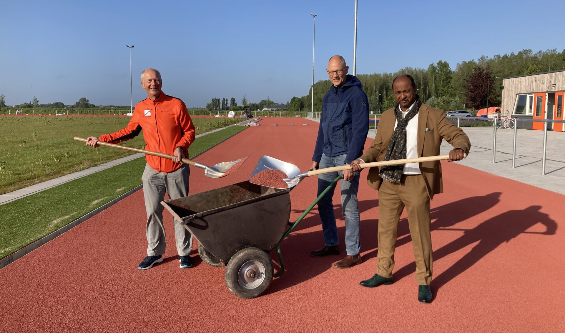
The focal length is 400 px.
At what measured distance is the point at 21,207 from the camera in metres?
6.91

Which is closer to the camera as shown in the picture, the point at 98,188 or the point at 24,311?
the point at 24,311

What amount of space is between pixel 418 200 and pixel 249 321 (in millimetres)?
1799

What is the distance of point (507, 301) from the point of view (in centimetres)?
358

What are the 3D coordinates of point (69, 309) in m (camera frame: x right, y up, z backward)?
(-1.88, -1.26, -3.49)

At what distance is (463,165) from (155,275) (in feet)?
33.7

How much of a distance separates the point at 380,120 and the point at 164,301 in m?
2.68

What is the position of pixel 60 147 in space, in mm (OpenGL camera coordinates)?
(-10234, 874, -18188)

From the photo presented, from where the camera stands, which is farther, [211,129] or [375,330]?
[211,129]

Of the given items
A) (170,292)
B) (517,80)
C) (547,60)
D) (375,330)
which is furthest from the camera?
(547,60)

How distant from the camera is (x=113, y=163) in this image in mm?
13055

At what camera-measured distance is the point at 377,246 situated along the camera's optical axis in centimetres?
507

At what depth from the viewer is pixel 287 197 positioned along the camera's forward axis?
12.6ft

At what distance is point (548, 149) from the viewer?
15.3m

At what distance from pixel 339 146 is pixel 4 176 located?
987cm

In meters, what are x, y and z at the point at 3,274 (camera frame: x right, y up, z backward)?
(-2.96, -1.14, -4.20)

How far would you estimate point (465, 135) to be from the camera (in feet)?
10.7

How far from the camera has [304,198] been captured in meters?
7.87

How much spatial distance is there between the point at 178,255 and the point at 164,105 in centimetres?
182

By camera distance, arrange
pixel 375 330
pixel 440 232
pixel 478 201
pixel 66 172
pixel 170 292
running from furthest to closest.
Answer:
pixel 66 172
pixel 478 201
pixel 440 232
pixel 170 292
pixel 375 330

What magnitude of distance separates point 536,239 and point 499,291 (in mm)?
1972

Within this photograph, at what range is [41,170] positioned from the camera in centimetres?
1137

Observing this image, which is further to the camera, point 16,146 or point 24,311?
point 16,146
